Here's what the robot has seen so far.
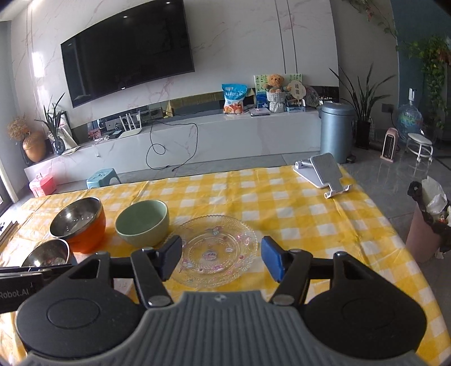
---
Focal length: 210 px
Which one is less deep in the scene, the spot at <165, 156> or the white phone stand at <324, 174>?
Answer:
the white phone stand at <324, 174>
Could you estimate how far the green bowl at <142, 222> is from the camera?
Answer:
about 0.35 m
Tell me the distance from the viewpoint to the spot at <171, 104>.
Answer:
about 1.56 m
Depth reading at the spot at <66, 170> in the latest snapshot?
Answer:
about 1.59 m
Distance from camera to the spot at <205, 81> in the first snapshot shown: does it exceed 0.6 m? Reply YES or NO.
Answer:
YES
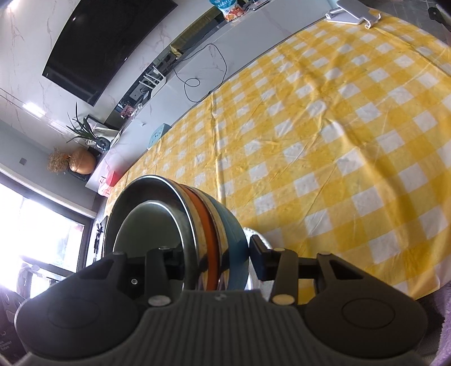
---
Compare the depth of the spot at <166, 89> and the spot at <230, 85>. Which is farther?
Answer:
the spot at <166, 89>
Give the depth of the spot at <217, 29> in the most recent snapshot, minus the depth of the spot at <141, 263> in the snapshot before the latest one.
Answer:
1.17 m
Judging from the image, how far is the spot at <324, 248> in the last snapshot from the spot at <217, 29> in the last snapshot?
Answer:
about 1.65 m
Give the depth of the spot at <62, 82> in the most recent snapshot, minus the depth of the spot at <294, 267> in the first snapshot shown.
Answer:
1.18 m
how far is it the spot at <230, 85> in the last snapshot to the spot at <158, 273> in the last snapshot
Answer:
about 0.50 m
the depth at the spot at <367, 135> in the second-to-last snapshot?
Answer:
about 1.34 m
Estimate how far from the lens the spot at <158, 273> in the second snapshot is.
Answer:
about 0.07 m
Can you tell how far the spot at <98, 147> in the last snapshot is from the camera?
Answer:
about 1.88 m
